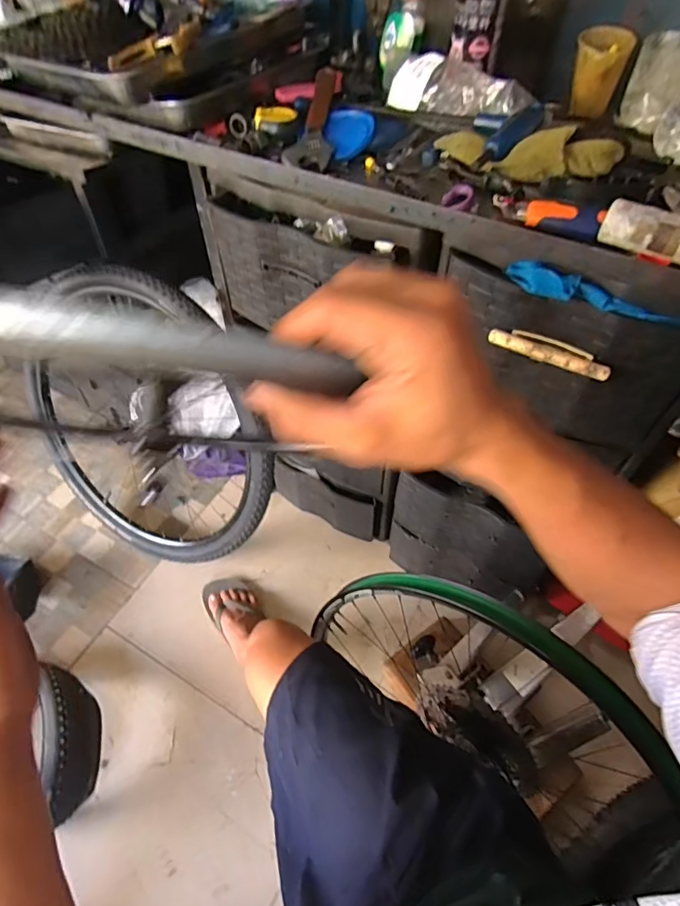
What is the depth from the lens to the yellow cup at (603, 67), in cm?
68.0
